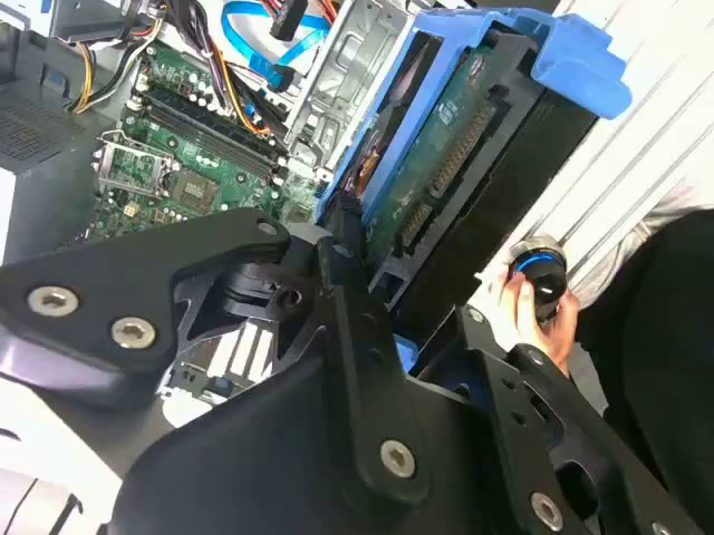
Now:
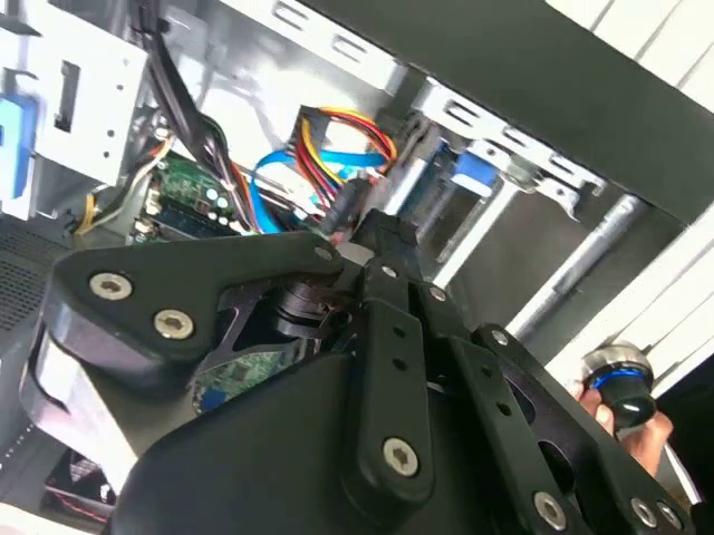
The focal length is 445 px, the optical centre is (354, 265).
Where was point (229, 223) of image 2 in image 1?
[207, 104]
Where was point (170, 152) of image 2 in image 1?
[157, 39]
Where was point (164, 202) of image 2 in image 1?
[152, 84]
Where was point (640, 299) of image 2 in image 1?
[555, 193]
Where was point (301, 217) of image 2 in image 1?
[267, 90]
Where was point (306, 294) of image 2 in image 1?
moved
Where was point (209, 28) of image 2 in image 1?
out of view
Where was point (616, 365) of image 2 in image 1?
[534, 250]
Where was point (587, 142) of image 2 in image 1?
out of view
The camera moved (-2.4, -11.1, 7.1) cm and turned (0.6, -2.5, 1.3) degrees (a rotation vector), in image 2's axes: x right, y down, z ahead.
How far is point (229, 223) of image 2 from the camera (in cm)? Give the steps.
Match in image 1: (207, 104)
Lens distortion: small
Without the rotation = (207, 104) rotated by (-0.6, 2.5, -1.3) degrees = (225, 114)
Disparity in y = 114 - 223 = -109 px
Pixels from centre = 114 - 265 = -151 px
Depth = (focal length * move down - pixels from centre * move ahead) / disparity = (445 * (-11.1) - (-151) * 7.1) / (-109) = (-4939.5 - (-1072.1)) / (-109) = -3867.4 / (-109) = 35.5 cm
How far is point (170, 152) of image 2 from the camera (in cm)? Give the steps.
Match in image 1: (157, 39)
Lens distortion: small
Without the rotation = (157, 39) rotated by (-0.6, 2.5, -1.3) degrees = (176, 53)
Disparity in y = 53 - 152 = -99 px
Pixels from centre = 53 - 265 = -212 px
Depth = (focal length * move down - pixels from centre * move ahead) / disparity = (445 * (-11.1) - (-212) * 7.1) / (-99) = (-4939.5 - (-1505.2)) / (-99) = -3434.3 / (-99) = 34.7 cm
